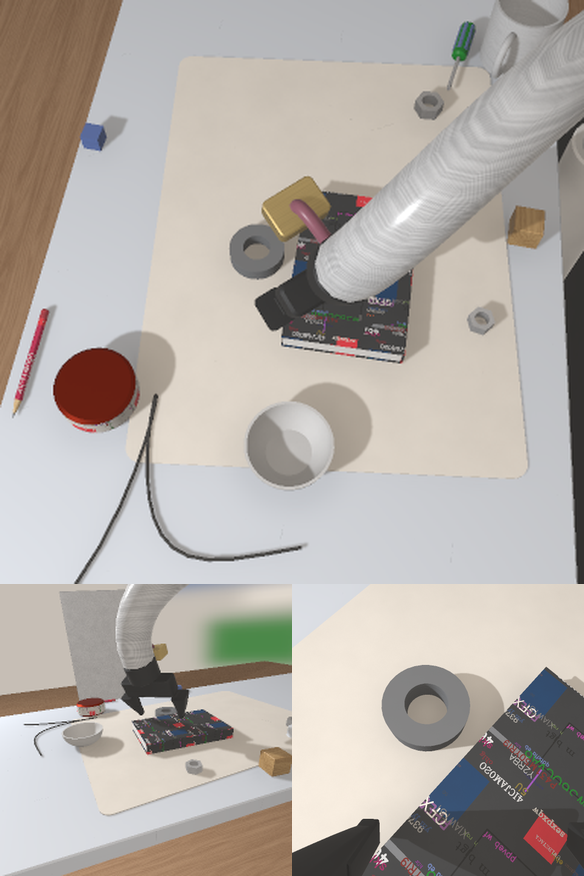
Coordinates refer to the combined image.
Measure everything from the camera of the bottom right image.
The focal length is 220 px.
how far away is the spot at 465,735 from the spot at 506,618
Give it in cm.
12.7 cm
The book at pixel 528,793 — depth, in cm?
Approximately 13.7 cm.
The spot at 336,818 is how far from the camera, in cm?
15.4 cm or so.
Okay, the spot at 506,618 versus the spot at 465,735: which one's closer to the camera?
It's the spot at 465,735.
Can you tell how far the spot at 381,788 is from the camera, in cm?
Roughly 16.0 cm from the viewpoint.
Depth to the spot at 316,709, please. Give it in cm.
It's 17.6 cm away.
